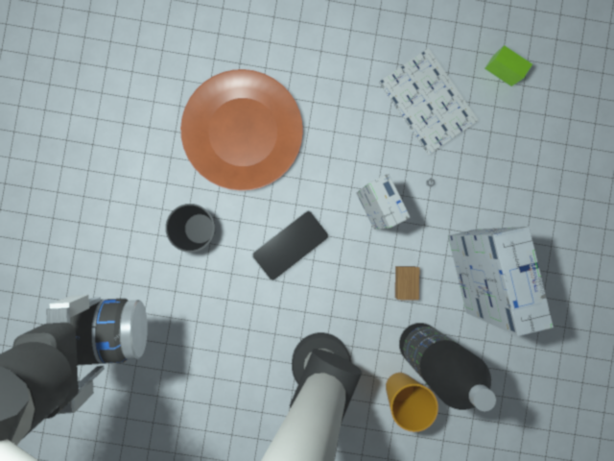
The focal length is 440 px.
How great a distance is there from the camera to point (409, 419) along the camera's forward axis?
2.695 feet

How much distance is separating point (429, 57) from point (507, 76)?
0.532 ft

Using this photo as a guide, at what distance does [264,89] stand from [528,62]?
20.66 inches

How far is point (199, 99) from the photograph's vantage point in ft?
2.889

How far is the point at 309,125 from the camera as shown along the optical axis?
901mm

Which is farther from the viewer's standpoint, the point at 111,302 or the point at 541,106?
the point at 541,106

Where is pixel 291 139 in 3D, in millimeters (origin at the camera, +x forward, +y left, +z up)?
(885, 32, 183)

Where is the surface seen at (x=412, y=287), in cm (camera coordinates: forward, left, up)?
(87.1, -20.9, -11.3)

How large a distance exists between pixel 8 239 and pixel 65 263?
0.411ft

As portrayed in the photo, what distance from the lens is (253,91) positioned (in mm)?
892

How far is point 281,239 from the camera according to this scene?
88.8cm

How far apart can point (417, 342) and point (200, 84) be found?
0.648m

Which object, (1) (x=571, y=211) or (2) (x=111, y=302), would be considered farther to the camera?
(1) (x=571, y=211)

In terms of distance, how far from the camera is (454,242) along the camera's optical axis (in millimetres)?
874

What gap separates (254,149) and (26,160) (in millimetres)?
463

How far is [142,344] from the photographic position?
0.589 metres

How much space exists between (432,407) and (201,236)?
54.8 cm

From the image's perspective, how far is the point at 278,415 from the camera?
0.890 m

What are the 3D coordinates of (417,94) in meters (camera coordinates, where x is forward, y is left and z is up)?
(0.898, -0.227, 0.278)

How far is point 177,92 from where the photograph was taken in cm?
89.7

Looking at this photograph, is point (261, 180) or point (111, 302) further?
point (261, 180)
